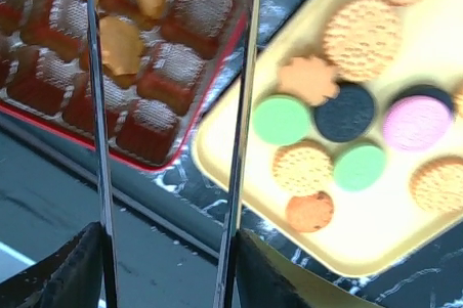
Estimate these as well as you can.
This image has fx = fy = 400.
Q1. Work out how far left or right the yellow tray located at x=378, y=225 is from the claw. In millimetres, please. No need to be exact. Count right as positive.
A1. +186

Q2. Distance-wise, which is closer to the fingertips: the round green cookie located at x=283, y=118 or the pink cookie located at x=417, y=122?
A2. round green cookie

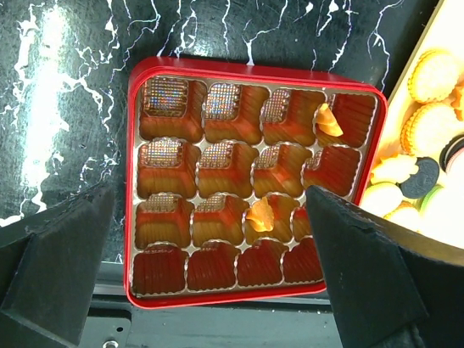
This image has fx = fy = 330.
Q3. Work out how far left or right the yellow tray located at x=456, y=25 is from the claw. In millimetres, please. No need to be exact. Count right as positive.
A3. +214

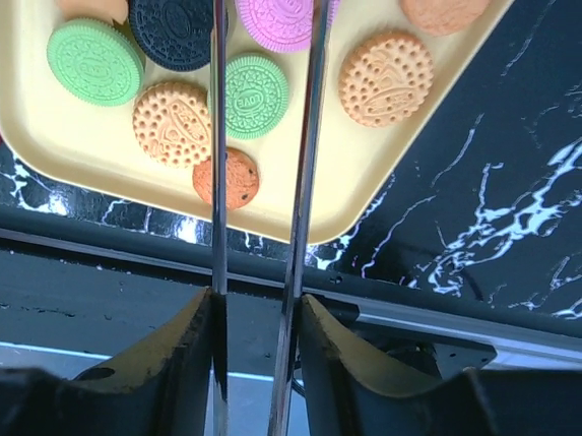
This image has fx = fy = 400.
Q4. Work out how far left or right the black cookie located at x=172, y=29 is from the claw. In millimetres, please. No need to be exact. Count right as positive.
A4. -39

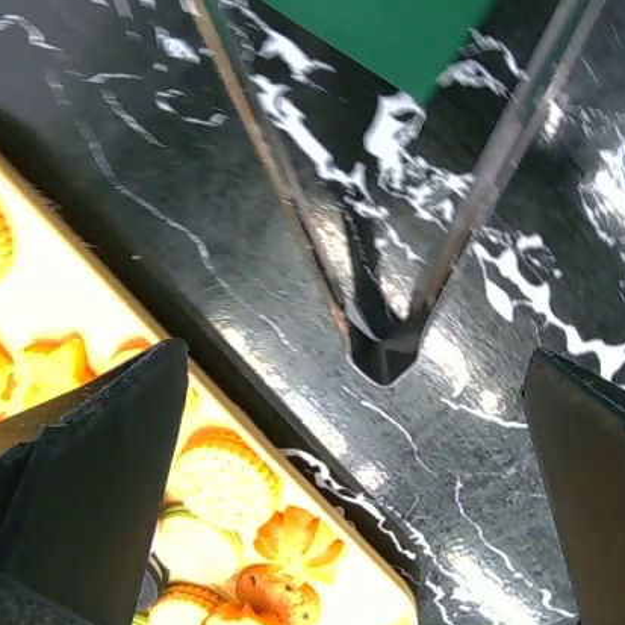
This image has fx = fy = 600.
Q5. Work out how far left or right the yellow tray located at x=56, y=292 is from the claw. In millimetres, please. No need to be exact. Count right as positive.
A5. -120

